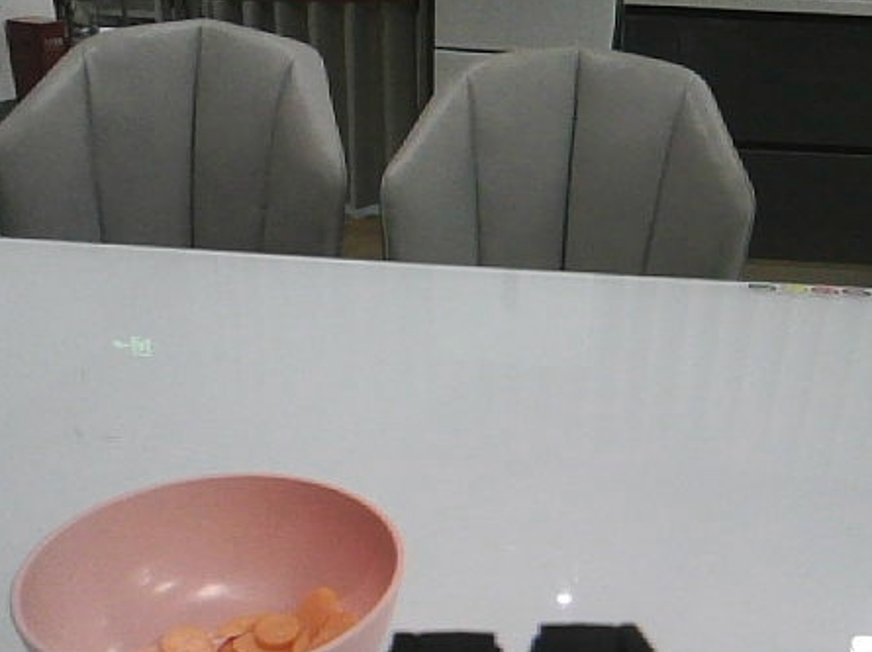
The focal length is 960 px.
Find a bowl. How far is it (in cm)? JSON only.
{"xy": [196, 553], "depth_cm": 40.9}
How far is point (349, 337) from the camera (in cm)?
73.1
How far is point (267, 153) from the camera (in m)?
1.342
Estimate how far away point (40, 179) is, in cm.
131.0
